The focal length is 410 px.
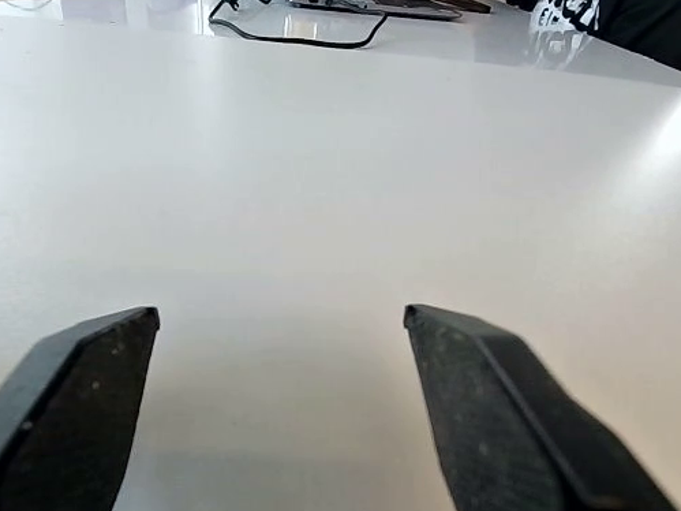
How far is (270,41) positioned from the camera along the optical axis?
1.190ft

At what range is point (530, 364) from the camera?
0.223 ft

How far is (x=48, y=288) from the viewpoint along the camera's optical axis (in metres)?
0.110

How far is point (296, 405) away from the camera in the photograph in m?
0.093

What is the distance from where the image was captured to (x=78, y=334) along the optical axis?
69 millimetres

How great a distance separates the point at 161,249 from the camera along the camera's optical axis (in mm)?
130

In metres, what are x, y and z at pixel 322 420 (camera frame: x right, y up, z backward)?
(-0.004, -0.037, -0.091)

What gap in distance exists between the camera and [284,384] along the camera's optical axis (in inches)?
3.80

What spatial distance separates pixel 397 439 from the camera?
90 mm

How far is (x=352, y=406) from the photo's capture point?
0.312ft

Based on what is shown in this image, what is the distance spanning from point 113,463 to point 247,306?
53 mm

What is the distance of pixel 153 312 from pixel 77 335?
0.081 feet

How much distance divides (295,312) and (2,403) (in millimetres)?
73

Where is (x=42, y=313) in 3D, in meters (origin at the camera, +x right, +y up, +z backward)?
(-0.079, -0.015, -0.103)

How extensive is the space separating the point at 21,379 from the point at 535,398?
0.078 meters

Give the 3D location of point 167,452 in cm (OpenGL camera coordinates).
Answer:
(-3.5, -4.0, -7.9)

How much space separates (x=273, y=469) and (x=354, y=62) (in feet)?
1.042
